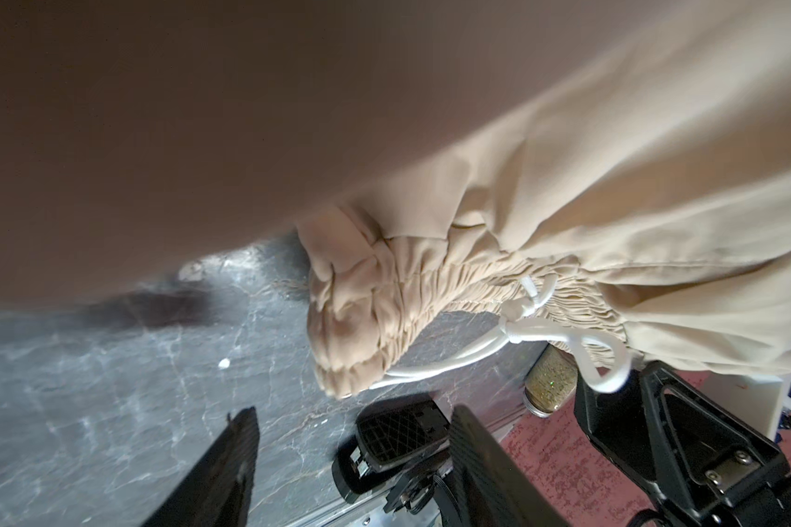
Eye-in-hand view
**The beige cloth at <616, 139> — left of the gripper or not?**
No

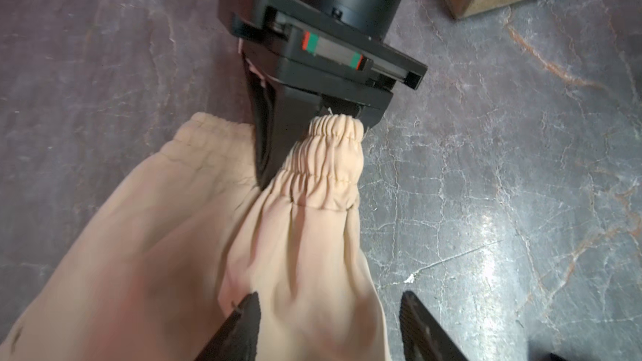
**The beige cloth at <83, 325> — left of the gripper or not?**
Yes

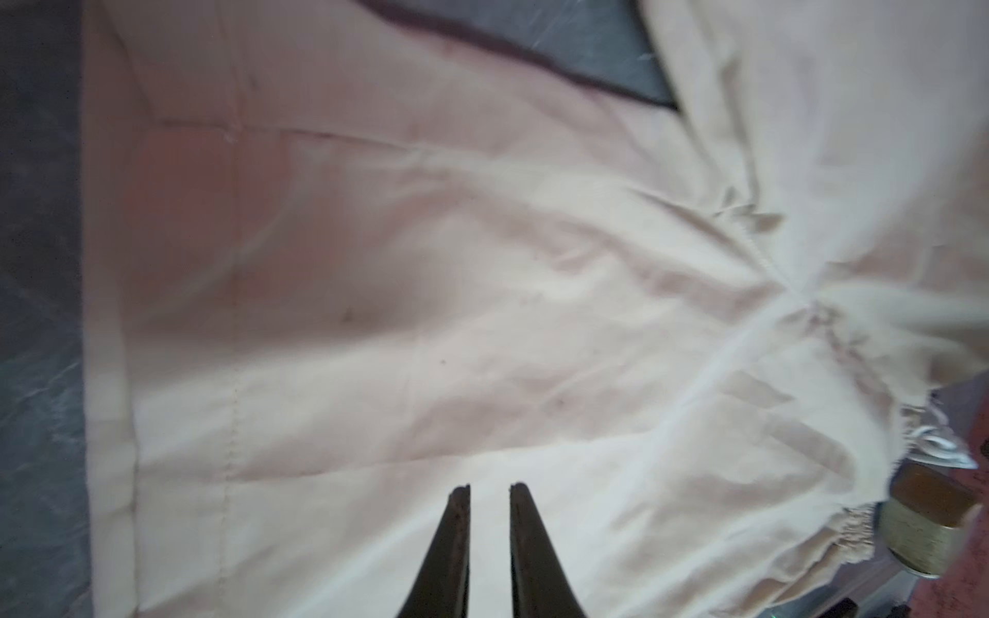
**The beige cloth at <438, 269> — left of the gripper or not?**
Yes

